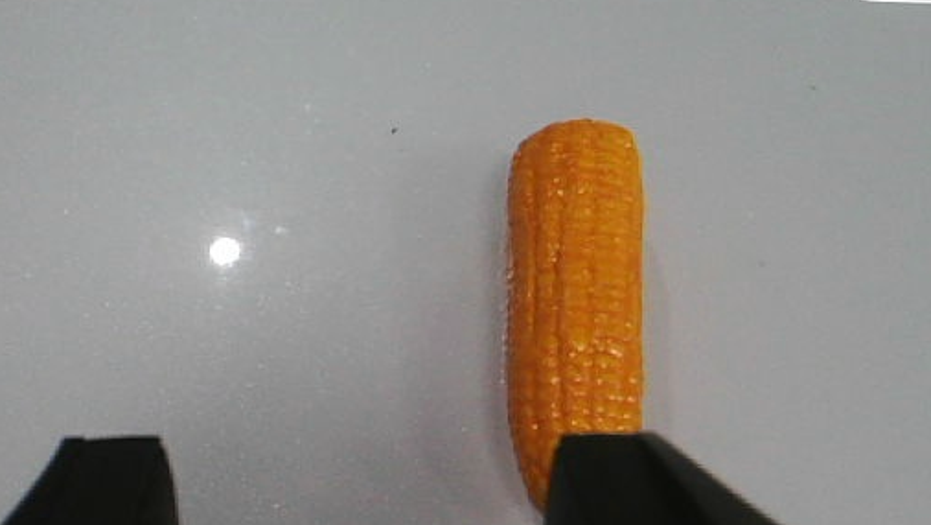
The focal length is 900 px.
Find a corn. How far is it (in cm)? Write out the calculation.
Position in the image: (574, 188)
Opposite edges: (508, 315), (641, 315)
Apparent span = 641 - 508 = 133 px
True span: about 3.9 cm
Distance from the camera = focal length * true span / apparent span = 900 * 3.9 / 133 = 26.4 cm
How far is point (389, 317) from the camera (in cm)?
32.0
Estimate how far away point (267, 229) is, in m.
0.34
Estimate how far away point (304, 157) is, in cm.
35.8
